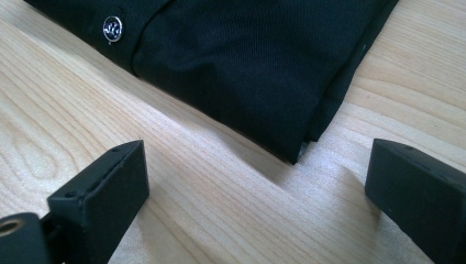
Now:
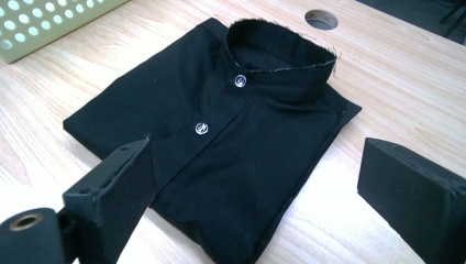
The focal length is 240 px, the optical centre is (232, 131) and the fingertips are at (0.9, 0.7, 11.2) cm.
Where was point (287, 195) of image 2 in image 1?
[362, 32]
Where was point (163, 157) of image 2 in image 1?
out of view
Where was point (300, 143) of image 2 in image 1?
out of view
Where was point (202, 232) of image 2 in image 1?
[224, 85]
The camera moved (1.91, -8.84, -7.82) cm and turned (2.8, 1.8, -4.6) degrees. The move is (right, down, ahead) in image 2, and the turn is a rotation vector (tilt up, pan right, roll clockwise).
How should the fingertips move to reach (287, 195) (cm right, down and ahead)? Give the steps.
Same point in image 1: (362, 32)
Lens distortion: small
Corrected for the turn = (362, 32) rotated by (-2.8, -1.8, 4.6) degrees = (357, 57)
Parallax in y = 57 - 195 = -138 px
Pixels from centre = 57 - 131 = -74 px
Depth = (focal length * move down - pixels from centre * move ahead) / parallax = (240 * (-8.84) - (-74) * (-7.82)) / (-138) = (-2121.6 - 578.68) / (-138) = -2700.28 / (-138) = 19.6 cm
Right of the camera = (x - centre x) * depth / focal length = (287 - 232) * 19.6 / 240 = 4.5 cm
Down from the camera = (y - centre y) * depth / focal length = (195 - 131) * 19.6 / 240 = 5.2 cm
From the fingertips = (right, down, depth) - fingertips = (4.5, 5.2, 19.6) - (0.9, 0.7, 11.2) = (3.6, 4.5, 8.4) cm
Between the fingers? no
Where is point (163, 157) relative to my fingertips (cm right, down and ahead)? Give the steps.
Same point in image 1: out of view, so can't triangulate
Estimated depth ~ 19.4 cm
Right of the camera = (x - centre x) * depth / focal length = (163 - 232) * 19.4 / 240 = -5.6 cm
Down from the camera = (y - centre y) * depth / focal length = (157 - 131) * 19.4 / 240 = 2.1 cm
From the fingertips = (right, down, depth) - fingertips = (-5.6, 2.1, 19.4) - (0.9, 0.7, 11.2) = (-6.5, 1.4, 8.2) cm
Between the fingers? no
